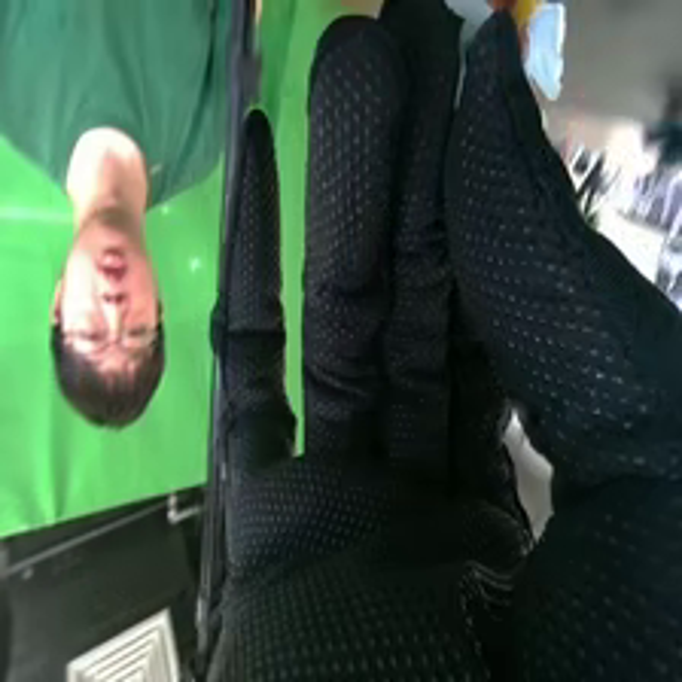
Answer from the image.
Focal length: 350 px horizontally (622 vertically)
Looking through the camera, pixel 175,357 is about 130 cm away.
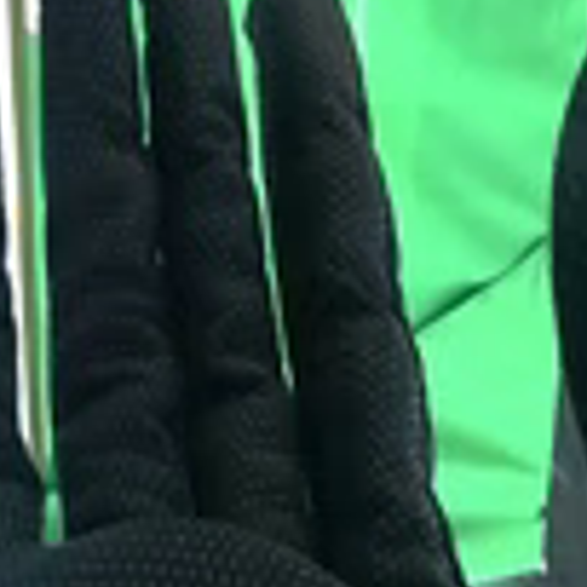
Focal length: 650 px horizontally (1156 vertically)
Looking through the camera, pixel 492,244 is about 144 cm away.
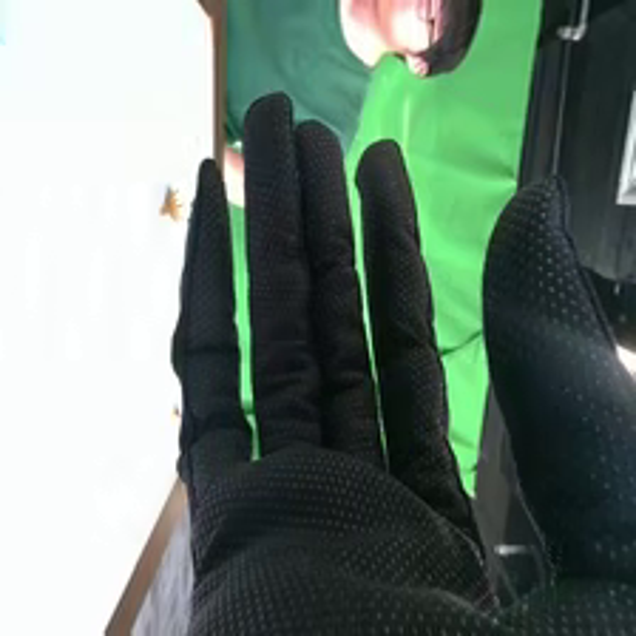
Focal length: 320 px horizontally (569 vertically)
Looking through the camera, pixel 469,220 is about 133 cm away.
